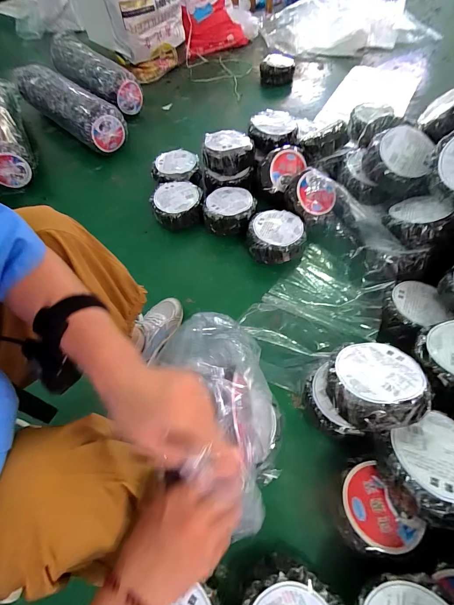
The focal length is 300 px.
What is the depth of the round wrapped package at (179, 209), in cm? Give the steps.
Edges: (150, 201), (202, 201)
True size ≈ 18.7 cm
Apparent size = 202 - 150 = 52 px
Depth = focal length × true size / apparent size = 300 × 18.7 / 52 = 107.9 cm
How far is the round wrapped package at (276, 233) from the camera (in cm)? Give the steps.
Edges: (246, 237), (306, 237)
True size ≈ 19.0 cm
Apparent size = 306 - 246 = 60 px
Depth = focal length × true size / apparent size = 300 × 19.0 / 60 = 95.0 cm
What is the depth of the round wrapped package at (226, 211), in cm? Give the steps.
Edges: (202, 210), (256, 210)
True size ≈ 18.3 cm
Apparent size = 256 - 202 = 54 px
Depth = focal length × true size / apparent size = 300 × 18.3 / 54 = 101.7 cm
